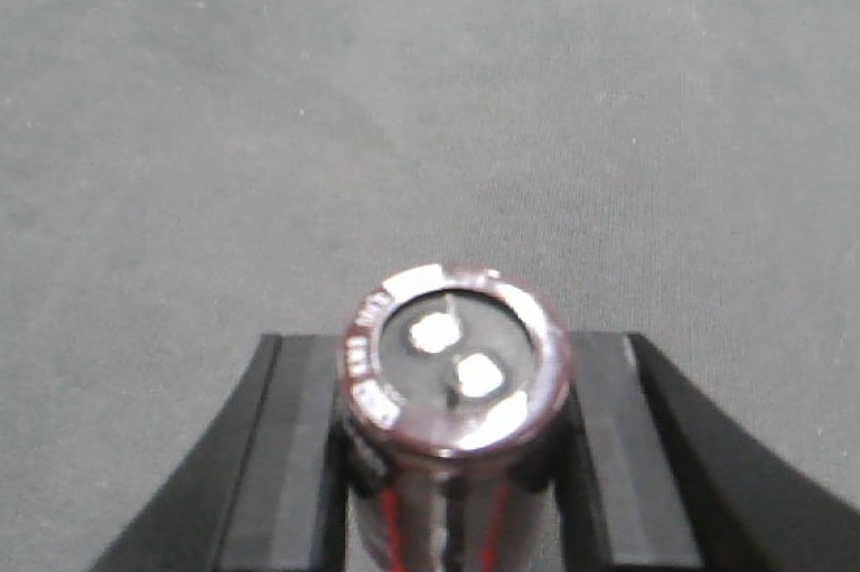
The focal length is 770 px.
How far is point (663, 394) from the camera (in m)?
0.09
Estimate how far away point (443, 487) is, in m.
0.09
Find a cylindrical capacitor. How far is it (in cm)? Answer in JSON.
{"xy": [456, 362], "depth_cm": 9.6}
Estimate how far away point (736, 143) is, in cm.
61.2
